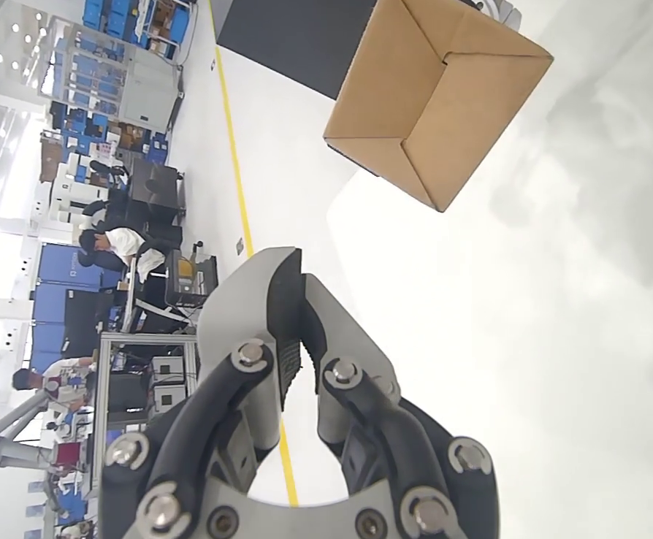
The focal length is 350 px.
Prompt: Camera-to-point at <456, 218> range? Answer in metres. No need to be exact.
Response: 0.6

Prompt: Let me check the distance from the carton at <435, 90> to the point at <456, 218>. Answer in metres. No need to be exact.
Response: 0.4

Prompt: What distance is there between the point at <252, 520> and the point at <115, 417>? Answer in metres. No need to be exact.
Response: 3.6

Prompt: I'm trying to figure out if the carton at <435, 90> or the point at <228, 62> is closer to the camera. Which?
Response: carton at <435, 90>

